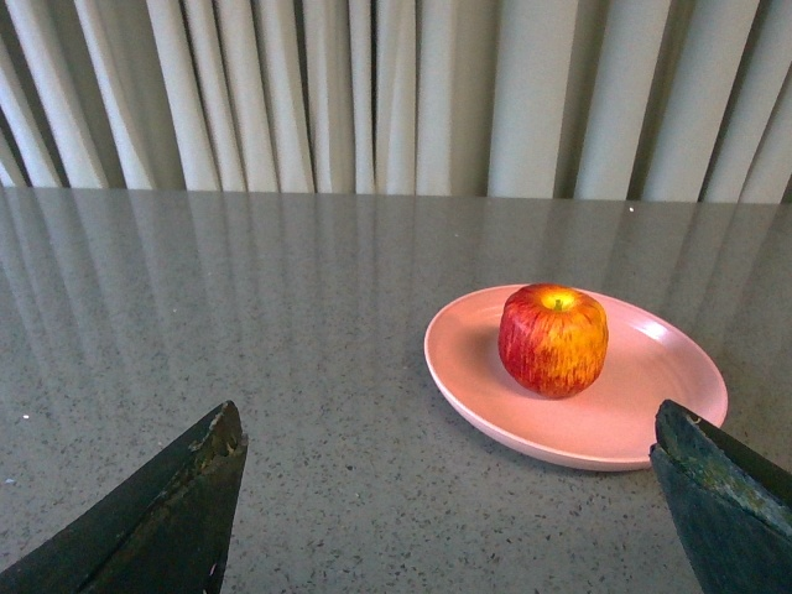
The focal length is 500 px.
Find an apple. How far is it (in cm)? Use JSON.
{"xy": [552, 340], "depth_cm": 29.6}
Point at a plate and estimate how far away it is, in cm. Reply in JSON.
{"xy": [632, 408], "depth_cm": 32.4}
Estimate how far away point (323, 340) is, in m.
0.40
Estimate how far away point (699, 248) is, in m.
0.58
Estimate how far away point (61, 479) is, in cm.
27.1
